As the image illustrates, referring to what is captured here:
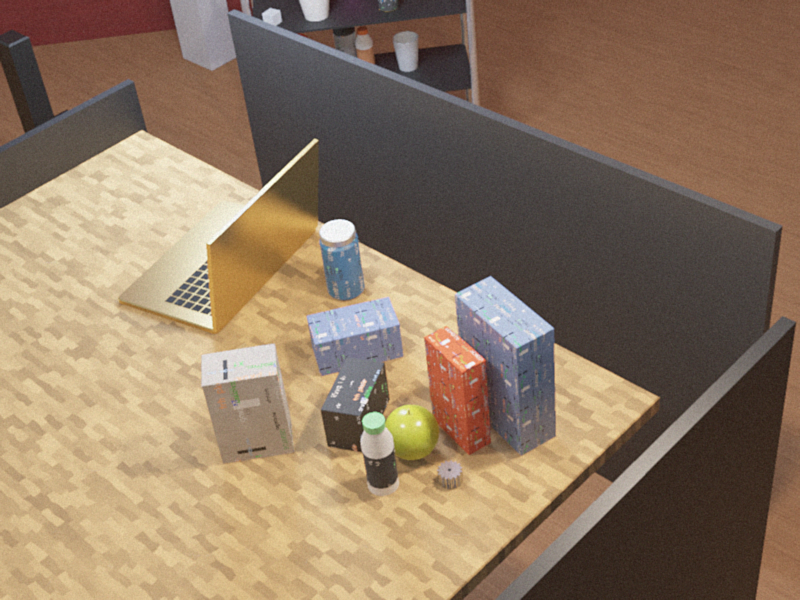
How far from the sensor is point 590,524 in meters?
1.364

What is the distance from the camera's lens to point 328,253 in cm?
202.2

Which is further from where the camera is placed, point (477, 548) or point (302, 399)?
point (302, 399)

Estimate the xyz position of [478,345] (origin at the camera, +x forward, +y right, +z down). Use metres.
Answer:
(1.744, 0.111, 0.064)

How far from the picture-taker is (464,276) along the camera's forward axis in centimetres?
254.5

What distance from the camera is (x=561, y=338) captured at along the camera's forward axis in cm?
242.3

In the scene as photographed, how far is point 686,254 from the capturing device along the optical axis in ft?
6.746

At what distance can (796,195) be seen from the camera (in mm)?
3258

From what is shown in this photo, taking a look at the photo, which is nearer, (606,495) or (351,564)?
(606,495)

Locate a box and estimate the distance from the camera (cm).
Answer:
(247, 403), 175.1 cm

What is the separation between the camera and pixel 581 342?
2.384 m

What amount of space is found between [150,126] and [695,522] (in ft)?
8.740

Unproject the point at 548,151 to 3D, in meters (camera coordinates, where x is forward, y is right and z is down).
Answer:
(2.162, 0.261, -0.261)

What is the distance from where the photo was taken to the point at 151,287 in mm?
2147

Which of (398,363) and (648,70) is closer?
(398,363)

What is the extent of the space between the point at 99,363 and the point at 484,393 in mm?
678

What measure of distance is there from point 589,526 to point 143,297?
40.85 inches

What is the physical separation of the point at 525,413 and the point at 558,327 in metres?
0.702
